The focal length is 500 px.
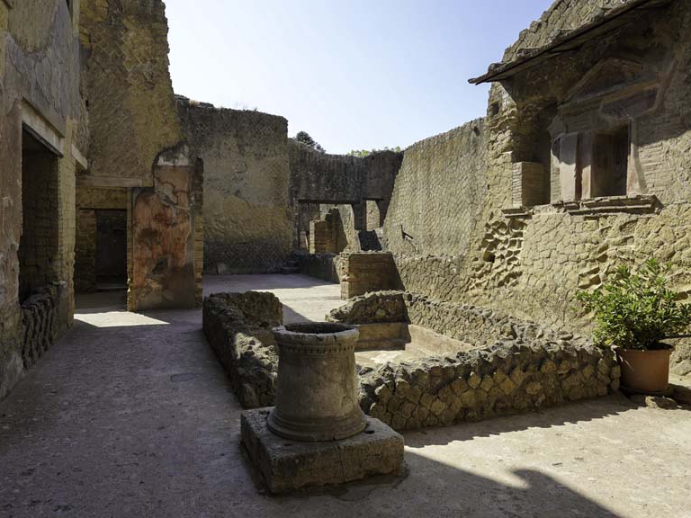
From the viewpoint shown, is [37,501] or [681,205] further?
[681,205]

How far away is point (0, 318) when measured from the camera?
13.1 ft

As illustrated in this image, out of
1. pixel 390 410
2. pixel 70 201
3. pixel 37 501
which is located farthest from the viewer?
pixel 70 201

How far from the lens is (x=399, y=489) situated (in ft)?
9.15

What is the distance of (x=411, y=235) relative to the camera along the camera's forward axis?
18846mm

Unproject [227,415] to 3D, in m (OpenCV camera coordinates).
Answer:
(-0.90, 1.20, 3.82)

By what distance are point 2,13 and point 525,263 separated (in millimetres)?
7501

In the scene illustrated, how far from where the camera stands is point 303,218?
1136 inches

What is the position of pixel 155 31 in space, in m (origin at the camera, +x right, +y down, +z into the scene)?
(-3.35, -4.01, 8.78)

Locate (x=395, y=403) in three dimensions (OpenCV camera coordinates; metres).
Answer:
(0.40, 1.15, 4.02)

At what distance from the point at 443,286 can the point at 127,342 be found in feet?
21.1

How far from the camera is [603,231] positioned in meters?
6.94

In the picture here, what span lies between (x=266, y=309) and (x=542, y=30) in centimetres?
637

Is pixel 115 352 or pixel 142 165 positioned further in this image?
pixel 142 165

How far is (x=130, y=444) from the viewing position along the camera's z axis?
326 centimetres

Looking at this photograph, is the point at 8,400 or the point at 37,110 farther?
the point at 37,110

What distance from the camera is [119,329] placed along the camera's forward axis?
7.26 metres

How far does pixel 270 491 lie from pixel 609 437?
268 centimetres

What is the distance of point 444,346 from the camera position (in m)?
8.69

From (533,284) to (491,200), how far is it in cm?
185

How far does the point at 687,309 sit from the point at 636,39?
12.0 ft

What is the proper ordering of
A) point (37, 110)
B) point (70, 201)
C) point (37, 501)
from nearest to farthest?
1. point (37, 501)
2. point (37, 110)
3. point (70, 201)

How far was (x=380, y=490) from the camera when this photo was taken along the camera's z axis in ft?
9.06
